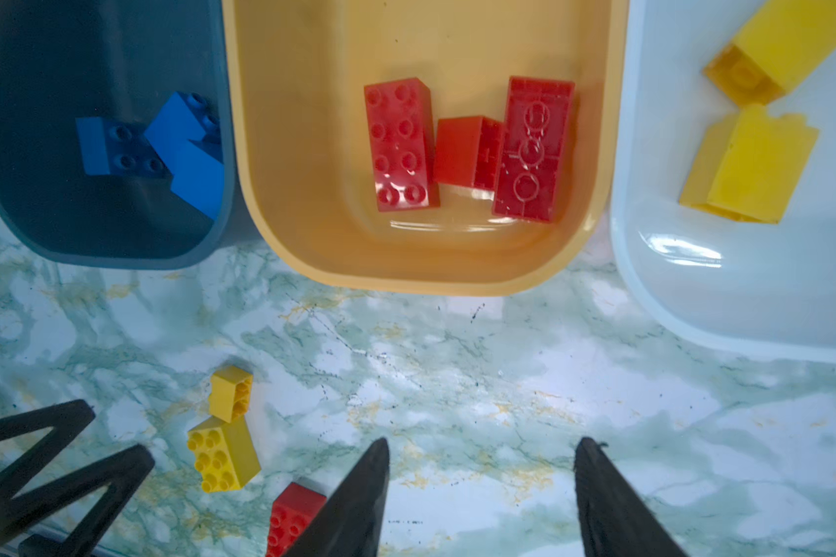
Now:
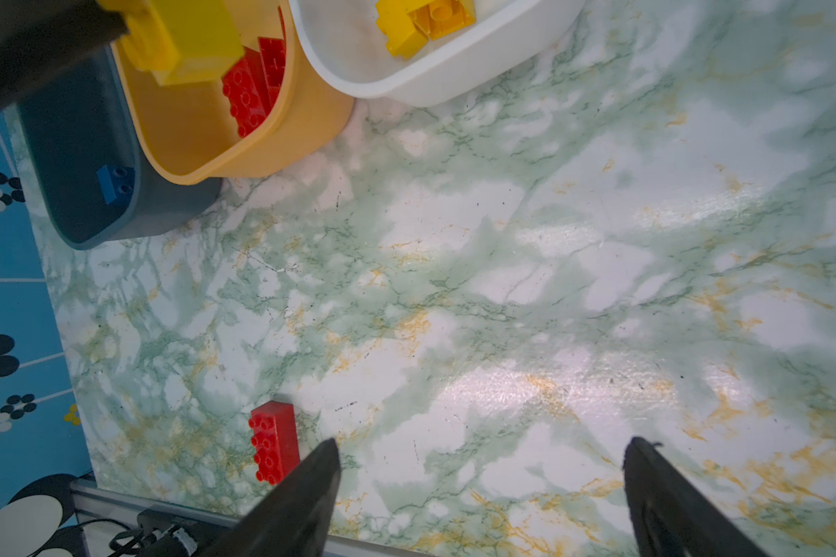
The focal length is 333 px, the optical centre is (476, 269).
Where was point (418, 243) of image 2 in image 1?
[570, 402]
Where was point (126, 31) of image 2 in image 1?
moved
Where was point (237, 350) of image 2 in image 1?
[256, 411]
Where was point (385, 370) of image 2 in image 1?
[474, 507]
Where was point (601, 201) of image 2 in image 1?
[796, 449]
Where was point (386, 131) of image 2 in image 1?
[576, 269]
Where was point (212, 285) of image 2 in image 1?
[235, 324]
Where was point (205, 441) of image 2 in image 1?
[166, 491]
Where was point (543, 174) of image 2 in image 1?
[749, 400]
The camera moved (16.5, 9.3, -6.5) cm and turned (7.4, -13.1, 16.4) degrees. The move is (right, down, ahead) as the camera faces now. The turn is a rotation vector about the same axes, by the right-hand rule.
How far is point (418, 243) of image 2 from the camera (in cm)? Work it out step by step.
In image 1: (570, 402)
Lens distortion: small
Corrected for the turn = (570, 402) rotated by (-7.4, 13.1, -16.4) degrees = (717, 423)
Shift in x = 717 − 418 = 299 px
Pixels from centre = 717 − 476 = 241 px
Depth = (focal length × move right − pixels from centre × move ahead) ÷ shift = (333 × 16.5 − 241 × (-6.5)) ÷ 299 = (5494.5 − (-1566.5)) ÷ 299 = 7061 ÷ 299 = 23.6 cm
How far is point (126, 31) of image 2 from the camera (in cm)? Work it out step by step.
In image 1: it moved, so can't triangulate
Depth by eye ≈ 11.3 cm
